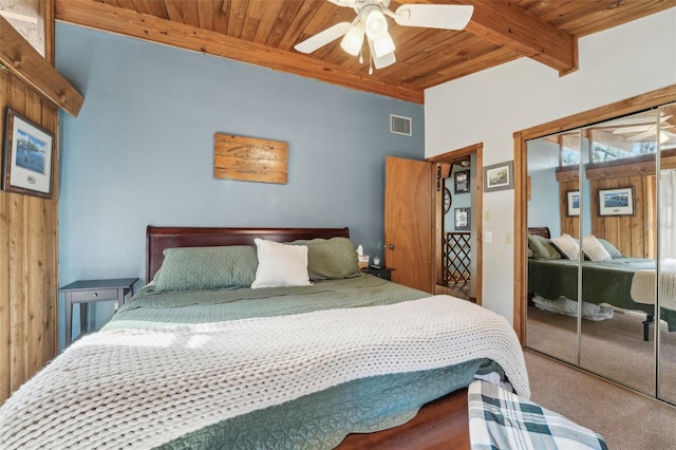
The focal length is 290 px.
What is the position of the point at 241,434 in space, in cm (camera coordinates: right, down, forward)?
(-29, 62, 87)

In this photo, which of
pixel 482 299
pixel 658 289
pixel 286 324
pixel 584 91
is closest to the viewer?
pixel 286 324

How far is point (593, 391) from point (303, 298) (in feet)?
7.14

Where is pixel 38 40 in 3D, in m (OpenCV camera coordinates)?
(-2.28, -1.40, 2.24)

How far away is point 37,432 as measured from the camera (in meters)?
0.68

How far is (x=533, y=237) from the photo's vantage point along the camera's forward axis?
9.14 feet

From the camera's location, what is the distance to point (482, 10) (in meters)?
2.03

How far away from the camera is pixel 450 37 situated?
2.70m

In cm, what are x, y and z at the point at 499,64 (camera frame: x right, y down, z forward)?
(166, -165, 304)

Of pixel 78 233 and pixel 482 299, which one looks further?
pixel 482 299

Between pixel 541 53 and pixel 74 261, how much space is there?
4.08 m

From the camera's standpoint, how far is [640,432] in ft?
5.49

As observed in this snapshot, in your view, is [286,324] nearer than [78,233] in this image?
Yes

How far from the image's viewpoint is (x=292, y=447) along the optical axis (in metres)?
0.93

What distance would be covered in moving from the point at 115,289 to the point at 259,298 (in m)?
1.25

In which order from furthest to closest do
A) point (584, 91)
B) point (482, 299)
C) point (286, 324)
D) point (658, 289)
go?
point (482, 299) → point (584, 91) → point (658, 289) → point (286, 324)

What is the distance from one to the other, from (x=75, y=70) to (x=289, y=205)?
2.11 metres

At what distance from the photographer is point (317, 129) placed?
329cm

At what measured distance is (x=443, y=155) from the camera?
12.1 ft

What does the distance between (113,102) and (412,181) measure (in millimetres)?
3113

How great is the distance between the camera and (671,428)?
1.70 metres

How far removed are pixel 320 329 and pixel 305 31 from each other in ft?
8.75

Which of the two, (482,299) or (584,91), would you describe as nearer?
(584,91)
